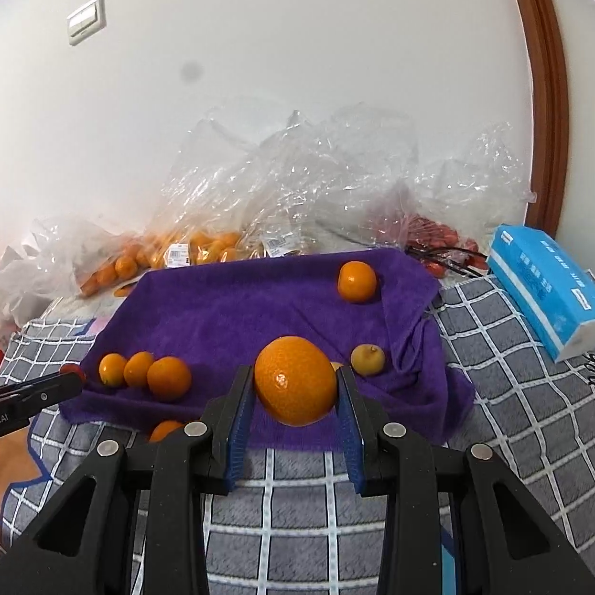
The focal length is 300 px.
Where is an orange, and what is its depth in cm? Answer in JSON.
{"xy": [296, 384], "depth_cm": 10.1}
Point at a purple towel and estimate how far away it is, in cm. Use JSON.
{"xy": [213, 317], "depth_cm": 32.0}
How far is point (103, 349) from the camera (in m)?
0.264
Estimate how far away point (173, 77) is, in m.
0.340
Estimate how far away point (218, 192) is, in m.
0.394
